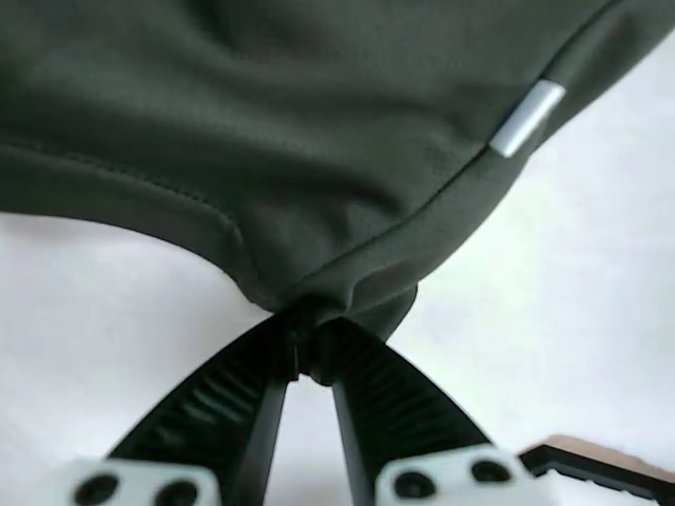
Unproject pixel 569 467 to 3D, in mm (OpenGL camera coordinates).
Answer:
(79, -74, -165)

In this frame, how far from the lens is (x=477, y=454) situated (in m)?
0.077

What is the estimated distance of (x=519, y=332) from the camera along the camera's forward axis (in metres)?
0.143

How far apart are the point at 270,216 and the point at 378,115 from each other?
0.039 m

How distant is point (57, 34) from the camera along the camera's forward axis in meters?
0.114

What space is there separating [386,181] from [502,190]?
3.0cm

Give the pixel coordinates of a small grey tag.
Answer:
[527,117]

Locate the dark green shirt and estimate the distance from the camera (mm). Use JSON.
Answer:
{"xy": [317, 127], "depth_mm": 122}

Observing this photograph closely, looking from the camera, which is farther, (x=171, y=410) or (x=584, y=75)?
(x=584, y=75)

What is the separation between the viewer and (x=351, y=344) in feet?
0.382

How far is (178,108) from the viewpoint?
0.388 ft

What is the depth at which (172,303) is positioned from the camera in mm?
138

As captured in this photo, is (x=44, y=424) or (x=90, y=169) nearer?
(x=90, y=169)

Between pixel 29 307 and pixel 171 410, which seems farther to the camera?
pixel 29 307

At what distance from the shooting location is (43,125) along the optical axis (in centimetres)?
12.0

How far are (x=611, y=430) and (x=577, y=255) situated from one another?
7.1 cm

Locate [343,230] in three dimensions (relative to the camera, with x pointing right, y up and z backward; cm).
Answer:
(0.1, 0.6, -13.0)

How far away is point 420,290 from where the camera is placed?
13.6 cm

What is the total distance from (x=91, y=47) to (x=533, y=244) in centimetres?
12.3
